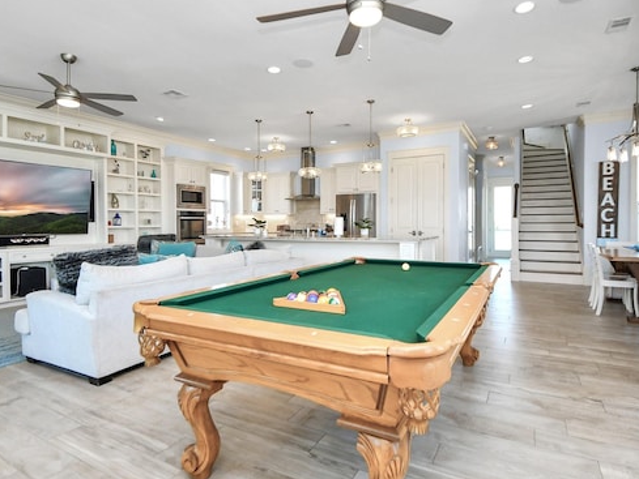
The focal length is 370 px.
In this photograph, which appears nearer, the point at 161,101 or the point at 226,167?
the point at 161,101

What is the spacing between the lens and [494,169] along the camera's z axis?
11.6m

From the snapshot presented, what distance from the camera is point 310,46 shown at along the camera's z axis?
12.3ft

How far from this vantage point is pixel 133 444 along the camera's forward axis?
80.1 inches

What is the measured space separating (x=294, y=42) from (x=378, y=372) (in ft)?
11.5

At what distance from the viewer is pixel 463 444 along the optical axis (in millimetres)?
1967

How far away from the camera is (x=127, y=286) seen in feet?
9.64

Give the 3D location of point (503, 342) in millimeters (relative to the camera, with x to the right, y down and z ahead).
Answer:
(1767, 982, 3550)

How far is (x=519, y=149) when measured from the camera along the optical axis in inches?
300

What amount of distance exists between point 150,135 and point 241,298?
657 centimetres

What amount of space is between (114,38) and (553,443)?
472cm

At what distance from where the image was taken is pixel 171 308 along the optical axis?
158 centimetres

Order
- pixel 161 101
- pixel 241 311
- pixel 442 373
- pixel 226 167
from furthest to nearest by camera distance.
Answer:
1. pixel 226 167
2. pixel 161 101
3. pixel 241 311
4. pixel 442 373

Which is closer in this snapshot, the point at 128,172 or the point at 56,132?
the point at 56,132

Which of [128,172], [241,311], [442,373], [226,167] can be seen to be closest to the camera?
[442,373]

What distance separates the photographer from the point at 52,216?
19.6 feet

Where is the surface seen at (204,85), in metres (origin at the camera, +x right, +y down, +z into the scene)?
(-1.51, -2.04, 4.89)

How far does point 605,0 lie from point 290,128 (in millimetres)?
5142

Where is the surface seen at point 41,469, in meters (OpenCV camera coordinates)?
(-1.32, 1.09, 1.85)

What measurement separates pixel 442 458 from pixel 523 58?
4093mm

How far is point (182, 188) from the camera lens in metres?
7.74

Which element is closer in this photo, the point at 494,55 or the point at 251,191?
the point at 494,55

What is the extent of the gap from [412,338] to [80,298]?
2.64 metres
